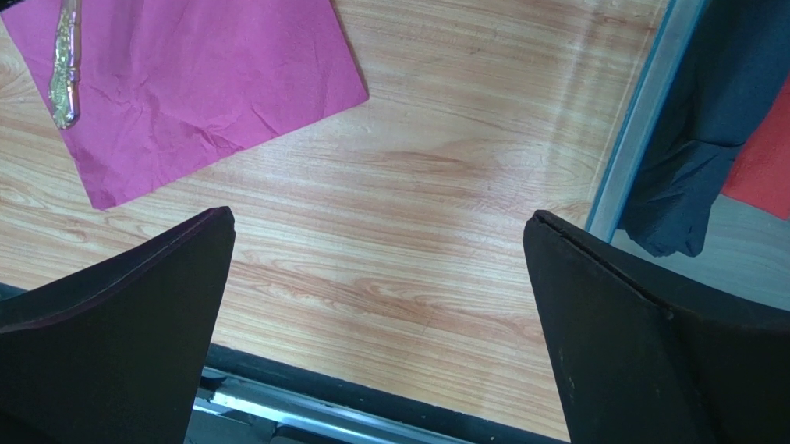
gap fingertips the magenta paper napkin @ 219,68 (inches): 7.3
